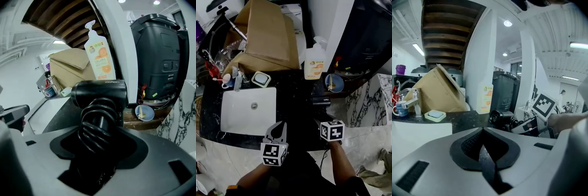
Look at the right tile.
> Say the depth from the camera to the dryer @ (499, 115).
Looking through the camera, the dryer @ (499, 115) is about 23.4 centimetres away.
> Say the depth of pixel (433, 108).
Looking through the camera, pixel (433, 108) is about 27.4 centimetres away.
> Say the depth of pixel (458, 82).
Looking through the camera, pixel (458, 82) is about 120.8 centimetres away.
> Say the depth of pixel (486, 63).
Looking through the camera, pixel (486, 63) is about 67.7 centimetres away.
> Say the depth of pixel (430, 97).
Looking through the camera, pixel (430, 97) is about 24.4 centimetres away.
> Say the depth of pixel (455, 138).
Looking through the camera, pixel (455, 138) is about 6.0 centimetres away.
